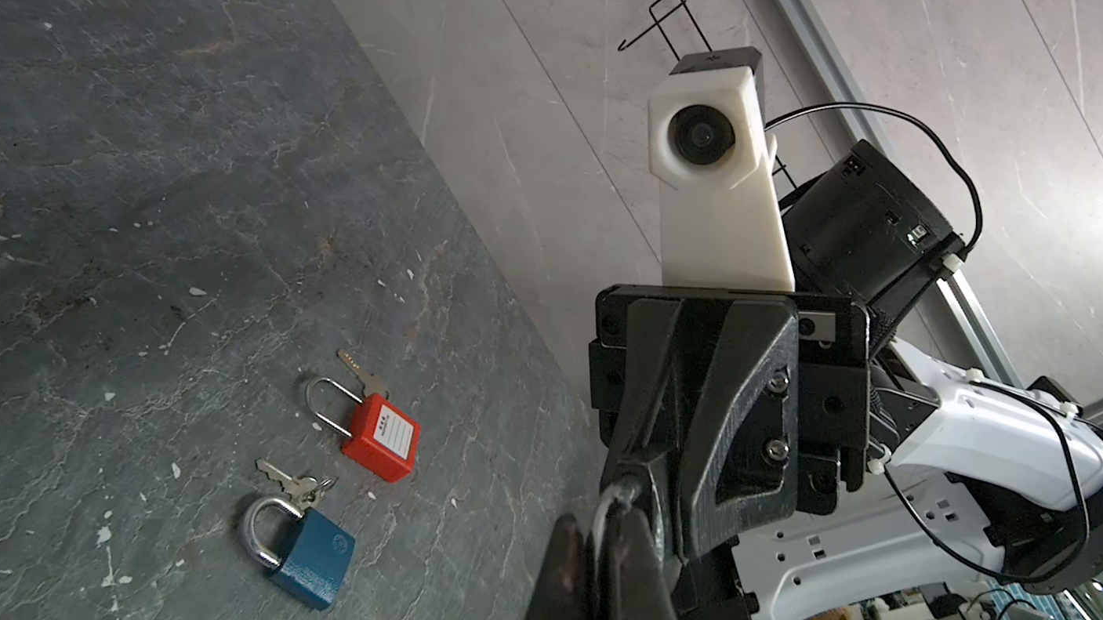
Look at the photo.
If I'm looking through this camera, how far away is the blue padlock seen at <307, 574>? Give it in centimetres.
Roughly 27.7 cm
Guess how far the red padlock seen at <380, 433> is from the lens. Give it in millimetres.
Roughly 359 mm
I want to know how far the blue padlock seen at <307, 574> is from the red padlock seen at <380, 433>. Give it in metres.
Roughly 0.092 m
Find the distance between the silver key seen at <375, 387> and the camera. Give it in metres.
Roughly 0.403 m
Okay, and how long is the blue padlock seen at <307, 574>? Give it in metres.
Roughly 0.062 m
